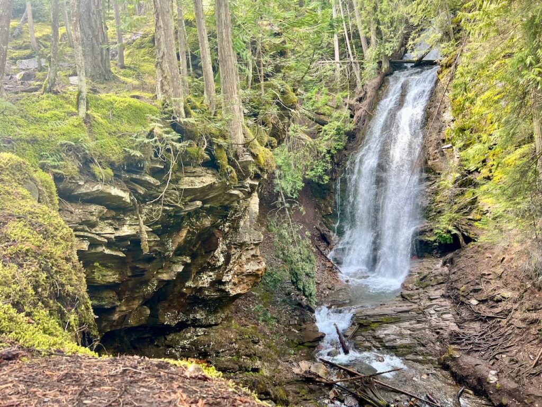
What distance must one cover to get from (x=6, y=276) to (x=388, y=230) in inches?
563

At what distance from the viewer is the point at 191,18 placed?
11594 millimetres

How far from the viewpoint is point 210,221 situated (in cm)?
841

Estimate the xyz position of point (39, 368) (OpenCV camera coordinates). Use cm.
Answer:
(-173, 123, 245)

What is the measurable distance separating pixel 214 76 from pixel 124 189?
662 centimetres

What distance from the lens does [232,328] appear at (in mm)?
9086

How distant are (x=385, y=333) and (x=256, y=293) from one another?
4.17 m

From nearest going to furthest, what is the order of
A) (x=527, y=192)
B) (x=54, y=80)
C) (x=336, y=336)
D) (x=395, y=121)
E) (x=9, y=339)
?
(x=9, y=339) → (x=527, y=192) → (x=54, y=80) → (x=336, y=336) → (x=395, y=121)

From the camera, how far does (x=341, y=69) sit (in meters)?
22.1

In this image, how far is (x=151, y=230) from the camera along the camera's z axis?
285 inches

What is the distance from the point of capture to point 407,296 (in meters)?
11.5

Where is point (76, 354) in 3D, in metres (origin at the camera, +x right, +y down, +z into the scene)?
(-1.68, 1.31, 2.84)

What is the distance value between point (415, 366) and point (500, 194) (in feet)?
16.7

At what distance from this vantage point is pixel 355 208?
55.2 ft

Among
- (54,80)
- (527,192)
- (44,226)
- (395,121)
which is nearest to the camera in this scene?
(44,226)

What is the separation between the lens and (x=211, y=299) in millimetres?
8711

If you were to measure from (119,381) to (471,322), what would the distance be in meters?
9.76

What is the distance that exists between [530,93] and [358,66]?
17.7 m

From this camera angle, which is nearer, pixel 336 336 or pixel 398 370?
pixel 398 370

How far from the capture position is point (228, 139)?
324 inches

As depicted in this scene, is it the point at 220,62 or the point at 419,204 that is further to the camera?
the point at 419,204

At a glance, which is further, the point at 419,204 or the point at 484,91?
the point at 419,204

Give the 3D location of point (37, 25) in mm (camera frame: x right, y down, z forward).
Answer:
(-11616, -8874, 16312)
